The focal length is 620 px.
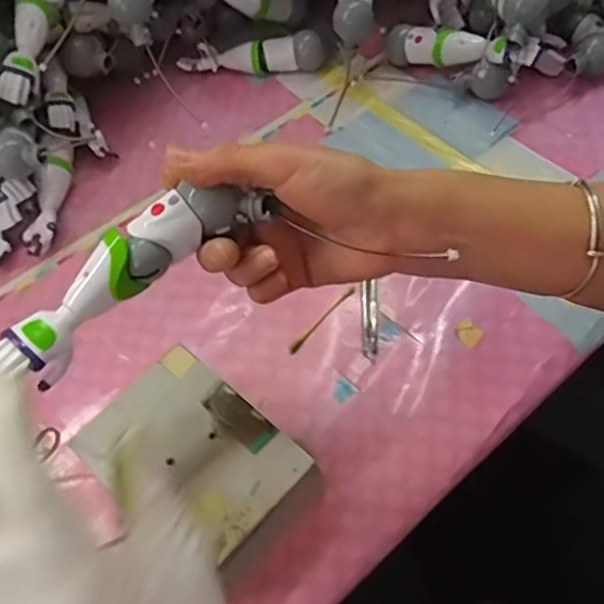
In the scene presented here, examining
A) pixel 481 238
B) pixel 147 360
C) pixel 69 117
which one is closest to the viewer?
pixel 481 238

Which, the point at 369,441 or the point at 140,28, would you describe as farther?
the point at 140,28

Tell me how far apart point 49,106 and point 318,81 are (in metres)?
0.252

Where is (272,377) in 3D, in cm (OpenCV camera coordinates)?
(-2.1, 5.5, 45.0)

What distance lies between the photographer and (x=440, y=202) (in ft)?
0.979

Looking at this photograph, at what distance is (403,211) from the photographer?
0.975 ft

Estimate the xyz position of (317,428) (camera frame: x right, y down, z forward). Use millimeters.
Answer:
(11, 87, 424)

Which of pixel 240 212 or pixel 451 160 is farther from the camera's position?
pixel 451 160

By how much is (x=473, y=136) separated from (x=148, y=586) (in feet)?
1.533

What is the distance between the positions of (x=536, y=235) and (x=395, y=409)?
0.164 metres

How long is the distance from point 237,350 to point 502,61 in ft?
1.103

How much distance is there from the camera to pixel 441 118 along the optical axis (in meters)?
0.571

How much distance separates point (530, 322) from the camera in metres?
0.443

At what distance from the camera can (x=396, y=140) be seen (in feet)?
1.850

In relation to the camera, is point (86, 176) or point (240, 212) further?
point (86, 176)

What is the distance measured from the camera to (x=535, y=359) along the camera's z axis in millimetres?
432

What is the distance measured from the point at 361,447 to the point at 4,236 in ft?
1.155

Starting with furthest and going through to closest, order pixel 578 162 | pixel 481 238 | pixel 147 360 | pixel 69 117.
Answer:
pixel 69 117 > pixel 578 162 > pixel 147 360 > pixel 481 238

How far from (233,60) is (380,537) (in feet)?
1.561

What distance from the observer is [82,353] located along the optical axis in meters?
0.469

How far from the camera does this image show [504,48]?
528 mm

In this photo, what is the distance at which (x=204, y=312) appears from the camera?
1.585ft

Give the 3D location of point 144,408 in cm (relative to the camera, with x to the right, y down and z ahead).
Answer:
(-9.7, 6.6, 38.6)
